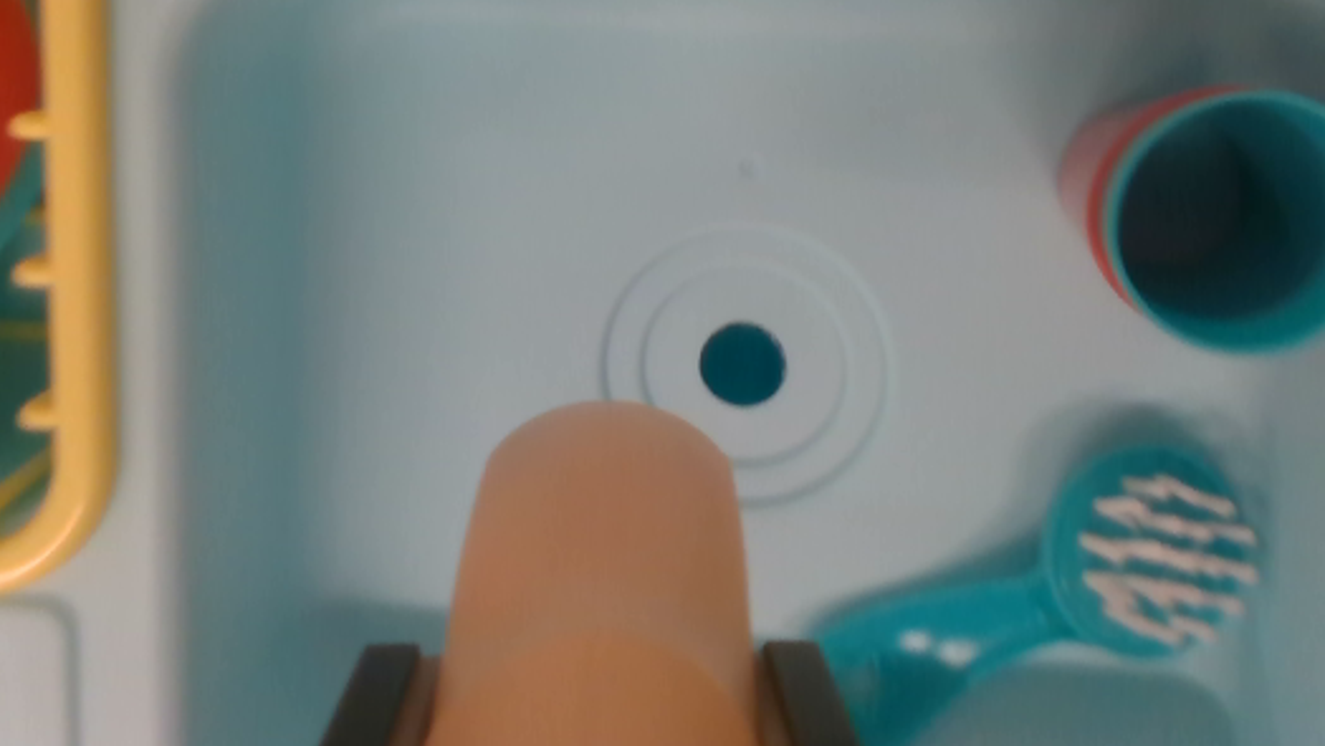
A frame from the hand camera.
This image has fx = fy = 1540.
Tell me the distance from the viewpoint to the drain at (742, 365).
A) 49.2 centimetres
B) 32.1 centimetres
B
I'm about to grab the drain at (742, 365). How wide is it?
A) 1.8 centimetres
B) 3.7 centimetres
A
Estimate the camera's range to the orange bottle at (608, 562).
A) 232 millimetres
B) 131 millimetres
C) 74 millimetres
B
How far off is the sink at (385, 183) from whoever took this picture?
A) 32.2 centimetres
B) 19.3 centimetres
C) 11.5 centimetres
A
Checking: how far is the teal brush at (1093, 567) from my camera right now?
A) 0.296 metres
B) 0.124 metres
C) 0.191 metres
A
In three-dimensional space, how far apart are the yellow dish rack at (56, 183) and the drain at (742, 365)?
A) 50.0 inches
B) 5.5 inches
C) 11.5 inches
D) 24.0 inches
B
